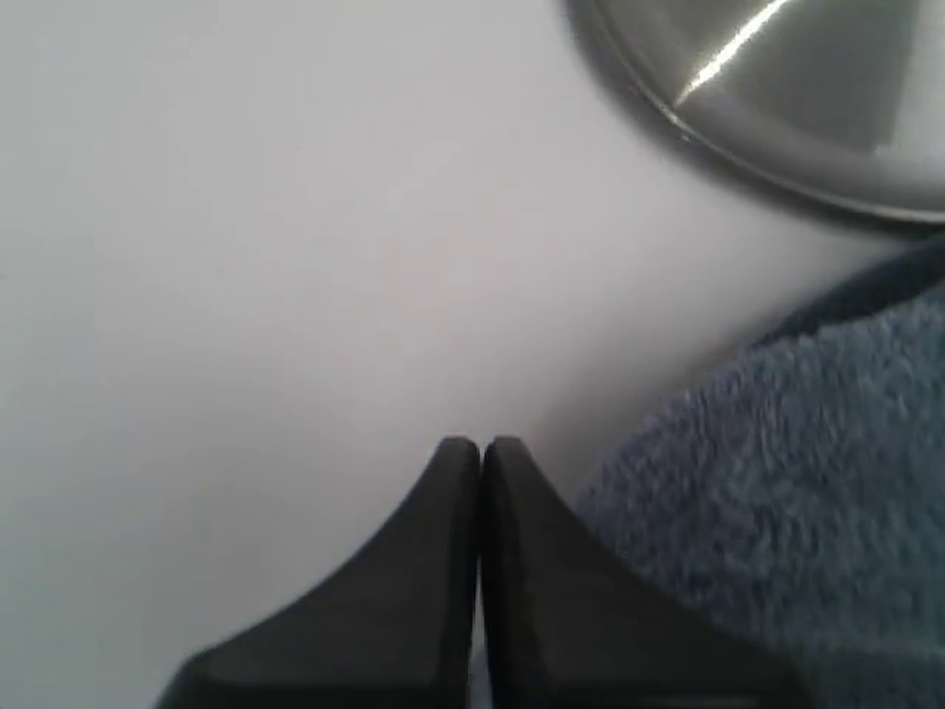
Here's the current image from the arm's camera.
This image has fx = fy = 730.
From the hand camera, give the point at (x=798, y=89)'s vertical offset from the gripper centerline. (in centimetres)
Move 6.1 centimeters up.
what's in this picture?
A pale, plain surface with a dark fuzzy cloth on the right, part of a shiny metal object at the top right, and dark gripper fingers at the bottom.
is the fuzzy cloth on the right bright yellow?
No, the cloth is a dark blue-grey.
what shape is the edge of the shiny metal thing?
Its visible edge is a smooth curve, like part of a circle.
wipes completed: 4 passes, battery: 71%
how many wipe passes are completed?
4 passes
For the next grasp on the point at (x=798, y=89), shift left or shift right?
Pretty sure it's right.
